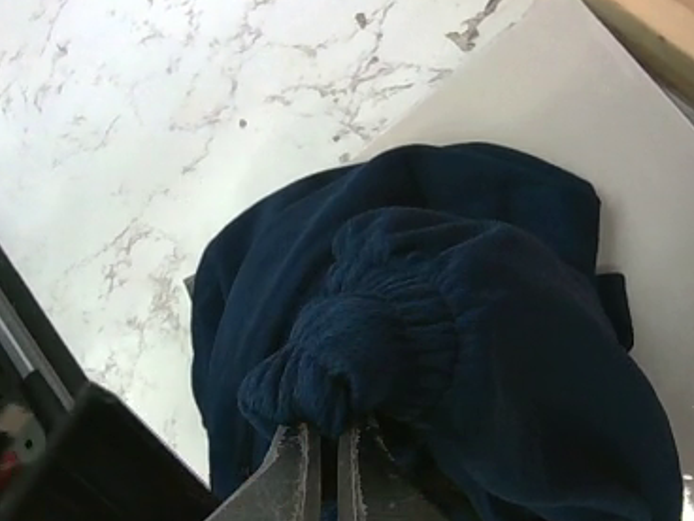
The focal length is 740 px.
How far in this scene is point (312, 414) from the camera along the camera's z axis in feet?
0.419

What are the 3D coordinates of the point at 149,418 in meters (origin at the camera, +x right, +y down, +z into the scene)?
(-0.123, 0.098, 0.452)

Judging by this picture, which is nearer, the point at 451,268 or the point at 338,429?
the point at 338,429

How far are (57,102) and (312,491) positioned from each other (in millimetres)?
489

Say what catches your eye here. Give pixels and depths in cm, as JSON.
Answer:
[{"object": "shorts", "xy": [461, 335], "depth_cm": 14.2}]

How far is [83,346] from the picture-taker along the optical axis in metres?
0.479

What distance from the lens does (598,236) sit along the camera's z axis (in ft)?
1.064

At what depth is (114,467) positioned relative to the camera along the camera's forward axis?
0.195m

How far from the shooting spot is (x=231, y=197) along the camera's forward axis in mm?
457

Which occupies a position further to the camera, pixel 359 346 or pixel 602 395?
pixel 602 395

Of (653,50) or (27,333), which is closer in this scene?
(653,50)

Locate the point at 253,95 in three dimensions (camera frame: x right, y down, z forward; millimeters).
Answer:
(-58, -101, 464)

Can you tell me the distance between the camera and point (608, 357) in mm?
174

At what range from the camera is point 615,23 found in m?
0.354

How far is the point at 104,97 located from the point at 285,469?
453 millimetres

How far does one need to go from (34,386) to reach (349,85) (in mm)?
284

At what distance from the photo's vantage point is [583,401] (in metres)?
0.167
